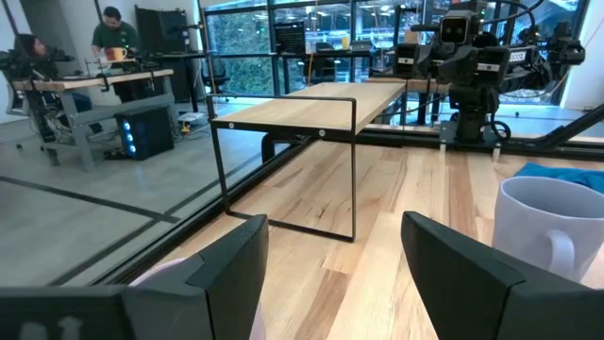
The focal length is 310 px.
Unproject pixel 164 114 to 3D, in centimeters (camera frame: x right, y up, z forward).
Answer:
(-152.1, 63.5, 329.9)

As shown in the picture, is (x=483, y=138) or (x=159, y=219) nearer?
(x=483, y=138)

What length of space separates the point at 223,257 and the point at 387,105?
1.547 ft

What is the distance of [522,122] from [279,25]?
3148 mm

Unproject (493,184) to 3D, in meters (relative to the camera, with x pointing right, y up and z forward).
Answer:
(0.325, -0.019, 0.526)

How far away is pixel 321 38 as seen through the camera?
138.70 inches

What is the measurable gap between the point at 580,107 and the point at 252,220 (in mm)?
5272

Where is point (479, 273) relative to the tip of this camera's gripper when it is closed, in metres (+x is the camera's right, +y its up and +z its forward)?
(0.027, -0.002, -0.044)

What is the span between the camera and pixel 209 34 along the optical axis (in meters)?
4.033

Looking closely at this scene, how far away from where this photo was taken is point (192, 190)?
8.299 feet

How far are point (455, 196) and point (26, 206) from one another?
3.077 meters

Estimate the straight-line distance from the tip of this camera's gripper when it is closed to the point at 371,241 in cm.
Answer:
30.2

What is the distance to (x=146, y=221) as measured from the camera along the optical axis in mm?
2113

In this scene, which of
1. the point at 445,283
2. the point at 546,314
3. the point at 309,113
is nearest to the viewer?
the point at 546,314

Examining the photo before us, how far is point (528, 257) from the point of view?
277mm

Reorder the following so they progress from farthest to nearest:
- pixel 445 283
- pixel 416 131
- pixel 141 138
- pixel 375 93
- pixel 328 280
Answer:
pixel 141 138 > pixel 416 131 > pixel 375 93 > pixel 328 280 > pixel 445 283

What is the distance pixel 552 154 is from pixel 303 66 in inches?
130.50

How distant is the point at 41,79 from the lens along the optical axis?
2800 millimetres

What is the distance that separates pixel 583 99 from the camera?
385.0 centimetres

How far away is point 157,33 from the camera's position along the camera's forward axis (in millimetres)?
3525

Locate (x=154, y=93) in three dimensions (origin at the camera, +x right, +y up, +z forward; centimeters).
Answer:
(-172.6, 92.0, 348.2)

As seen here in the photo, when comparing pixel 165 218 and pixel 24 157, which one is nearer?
pixel 165 218

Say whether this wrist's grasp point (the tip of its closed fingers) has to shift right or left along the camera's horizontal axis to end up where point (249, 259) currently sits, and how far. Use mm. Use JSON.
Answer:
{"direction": "left", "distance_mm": 25}

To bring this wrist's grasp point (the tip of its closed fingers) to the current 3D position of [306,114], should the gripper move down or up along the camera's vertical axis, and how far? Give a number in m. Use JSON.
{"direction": "up", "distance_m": 0.097}

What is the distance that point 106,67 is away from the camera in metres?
3.029

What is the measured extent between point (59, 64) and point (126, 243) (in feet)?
7.041

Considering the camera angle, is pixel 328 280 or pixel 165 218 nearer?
pixel 328 280
